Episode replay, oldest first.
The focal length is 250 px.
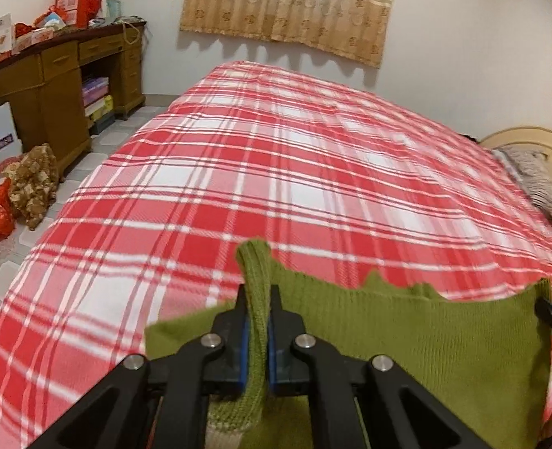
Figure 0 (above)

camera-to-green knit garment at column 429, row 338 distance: 6 in
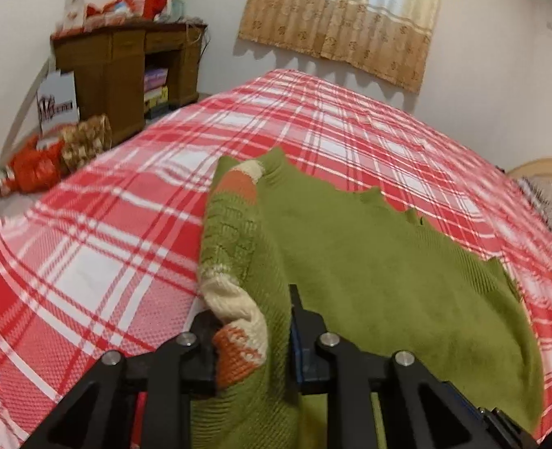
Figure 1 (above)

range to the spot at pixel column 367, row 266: 7 in
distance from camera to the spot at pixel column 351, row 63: 59 in
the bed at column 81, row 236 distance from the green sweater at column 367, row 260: 8 in
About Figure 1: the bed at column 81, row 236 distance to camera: 5 in
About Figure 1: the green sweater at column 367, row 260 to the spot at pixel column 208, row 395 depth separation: 5 in
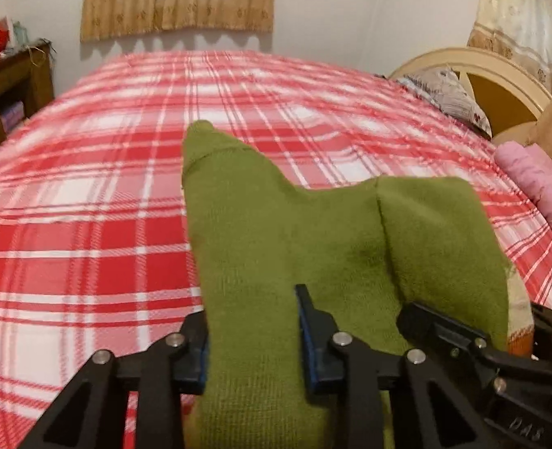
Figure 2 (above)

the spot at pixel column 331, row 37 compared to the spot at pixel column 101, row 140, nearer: the spot at pixel column 101, row 140
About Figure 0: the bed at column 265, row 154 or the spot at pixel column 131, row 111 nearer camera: the bed at column 265, row 154
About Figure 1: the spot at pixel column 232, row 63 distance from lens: 66 in
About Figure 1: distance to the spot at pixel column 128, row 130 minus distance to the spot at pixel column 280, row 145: 34 in
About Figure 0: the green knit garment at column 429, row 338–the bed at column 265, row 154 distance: 11 in
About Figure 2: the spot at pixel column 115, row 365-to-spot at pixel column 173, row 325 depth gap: 3 in
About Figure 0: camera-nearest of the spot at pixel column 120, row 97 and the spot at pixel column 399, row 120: the spot at pixel column 399, row 120
